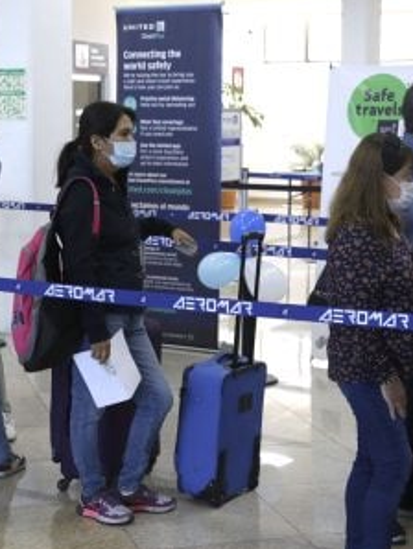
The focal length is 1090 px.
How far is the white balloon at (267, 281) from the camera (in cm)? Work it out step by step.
Edge pixels: (266, 258), (266, 302)
Physical span ≈ 18.6 cm
Span in pixels = 302 - 258 = 44 px
Distance = focal length × physical span / span in pixels = 1090 × 18.6 / 44 = 460.8 cm
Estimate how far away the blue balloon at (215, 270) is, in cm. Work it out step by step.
Edge pixels: (196, 270), (239, 270)
Physical span ≈ 17.3 cm
Span in pixels = 239 - 196 = 43 px
Distance = focal length × physical span / span in pixels = 1090 × 17.3 / 43 = 438.5 cm
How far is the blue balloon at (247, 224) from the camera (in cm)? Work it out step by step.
Edge pixels: (229, 226), (265, 226)
Physical span ≈ 16.4 cm
Span in pixels = 265 - 229 = 36 px
Distance = focal length × physical span / span in pixels = 1090 × 16.4 / 36 = 496.6 cm
